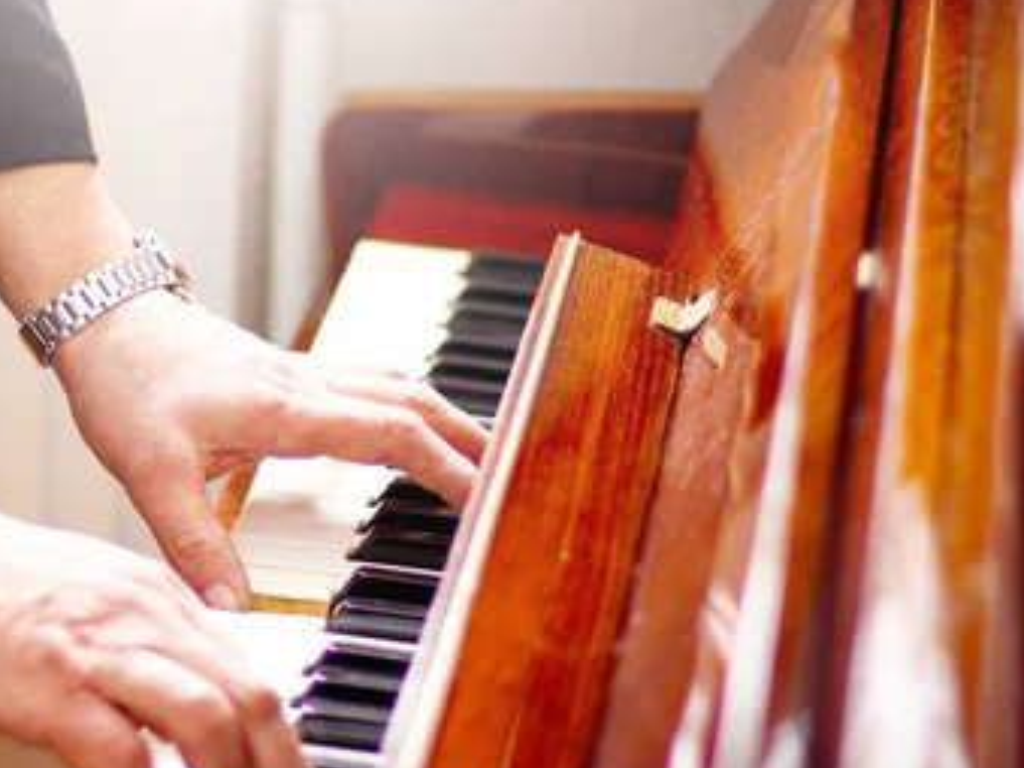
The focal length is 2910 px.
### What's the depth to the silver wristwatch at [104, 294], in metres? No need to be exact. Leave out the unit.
1.31

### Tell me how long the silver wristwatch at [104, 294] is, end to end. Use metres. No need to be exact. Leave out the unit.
0.08

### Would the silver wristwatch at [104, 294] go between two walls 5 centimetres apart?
yes

